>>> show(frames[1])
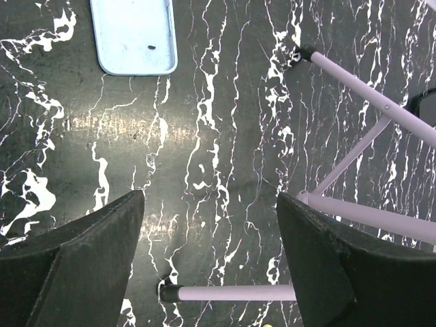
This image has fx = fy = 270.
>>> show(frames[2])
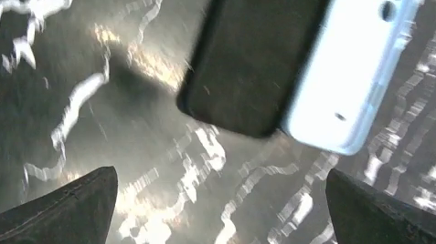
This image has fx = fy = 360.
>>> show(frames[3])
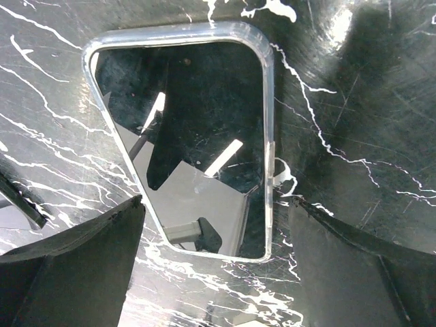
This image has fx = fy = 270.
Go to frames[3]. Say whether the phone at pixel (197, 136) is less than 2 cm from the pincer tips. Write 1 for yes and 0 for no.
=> 0
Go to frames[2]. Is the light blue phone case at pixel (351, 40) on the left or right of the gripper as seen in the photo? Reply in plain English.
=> The light blue phone case at pixel (351, 40)? right.
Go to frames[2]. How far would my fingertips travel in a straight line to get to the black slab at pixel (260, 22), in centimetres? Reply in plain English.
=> About 12.9 cm straight-line.
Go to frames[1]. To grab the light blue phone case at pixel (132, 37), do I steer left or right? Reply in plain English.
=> Easy: left.
